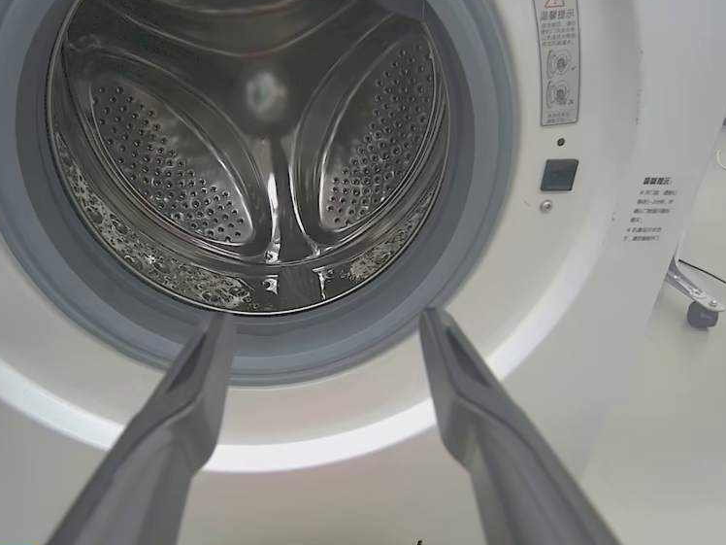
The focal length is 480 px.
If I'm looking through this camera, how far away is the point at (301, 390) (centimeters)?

36.6

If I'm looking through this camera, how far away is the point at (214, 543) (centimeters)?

41.0

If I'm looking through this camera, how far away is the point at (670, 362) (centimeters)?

89.0

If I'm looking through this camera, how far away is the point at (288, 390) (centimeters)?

36.5

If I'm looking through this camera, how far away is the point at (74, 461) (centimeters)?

33.5

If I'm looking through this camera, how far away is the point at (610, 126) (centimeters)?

29.1

